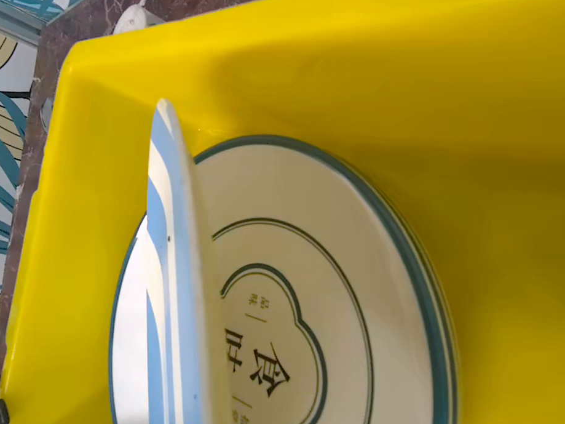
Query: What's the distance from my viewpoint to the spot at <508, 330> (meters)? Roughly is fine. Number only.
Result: 0.16
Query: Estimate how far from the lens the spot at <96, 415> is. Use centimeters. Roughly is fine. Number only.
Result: 26
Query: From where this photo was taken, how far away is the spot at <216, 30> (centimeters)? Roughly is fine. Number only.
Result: 14
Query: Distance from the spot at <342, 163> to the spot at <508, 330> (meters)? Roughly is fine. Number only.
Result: 0.08
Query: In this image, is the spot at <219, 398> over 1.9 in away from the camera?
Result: yes
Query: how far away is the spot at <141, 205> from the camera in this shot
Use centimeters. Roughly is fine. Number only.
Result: 26
